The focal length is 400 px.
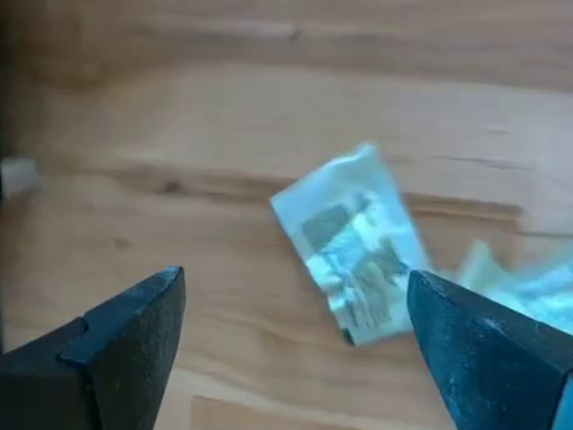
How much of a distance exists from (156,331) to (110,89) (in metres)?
0.082

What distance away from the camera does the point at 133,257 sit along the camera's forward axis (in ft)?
0.454

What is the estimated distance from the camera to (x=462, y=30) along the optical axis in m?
0.109

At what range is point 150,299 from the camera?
8.1 centimetres

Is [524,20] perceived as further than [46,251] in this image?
No

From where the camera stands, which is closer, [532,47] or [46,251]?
[532,47]

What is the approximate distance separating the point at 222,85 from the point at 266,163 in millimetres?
27

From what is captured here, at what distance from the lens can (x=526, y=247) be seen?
121 millimetres

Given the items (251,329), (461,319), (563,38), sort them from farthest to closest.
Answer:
(251,329) > (563,38) > (461,319)

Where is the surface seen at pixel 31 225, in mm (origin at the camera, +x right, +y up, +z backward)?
(-94, -4, -141)

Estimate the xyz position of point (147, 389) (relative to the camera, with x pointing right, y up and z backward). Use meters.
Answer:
(-0.029, -0.036, -0.081)

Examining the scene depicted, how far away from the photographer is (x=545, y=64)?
0.356 feet

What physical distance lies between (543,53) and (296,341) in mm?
111

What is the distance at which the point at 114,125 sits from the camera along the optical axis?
0.127 meters

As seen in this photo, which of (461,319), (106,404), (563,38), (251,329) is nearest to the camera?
(106,404)

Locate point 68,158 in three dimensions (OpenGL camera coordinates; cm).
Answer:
(-7.4, 1.9, -13.2)

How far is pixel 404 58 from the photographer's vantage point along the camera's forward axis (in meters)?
0.112

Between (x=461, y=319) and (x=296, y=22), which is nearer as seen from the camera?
(x=461, y=319)

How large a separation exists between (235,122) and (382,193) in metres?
0.049

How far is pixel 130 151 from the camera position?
0.129 m

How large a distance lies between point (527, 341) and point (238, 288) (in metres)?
0.088

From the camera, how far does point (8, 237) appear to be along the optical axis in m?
0.144

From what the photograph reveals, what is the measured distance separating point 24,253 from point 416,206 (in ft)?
0.462
